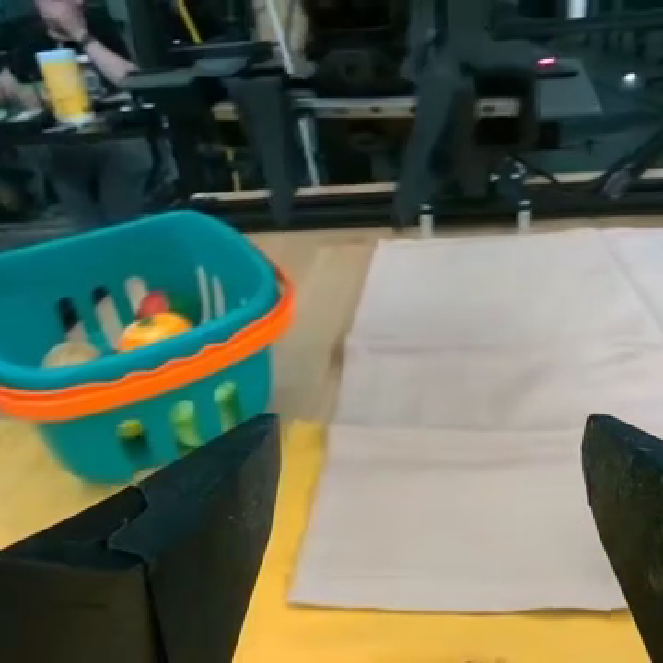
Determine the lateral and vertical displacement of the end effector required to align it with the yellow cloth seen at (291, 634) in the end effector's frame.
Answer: Move 4.8 centimetres to the left and 14.6 centimetres down to align with the yellow cloth.
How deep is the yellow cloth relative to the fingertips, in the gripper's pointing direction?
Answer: 9.4 centimetres ahead.
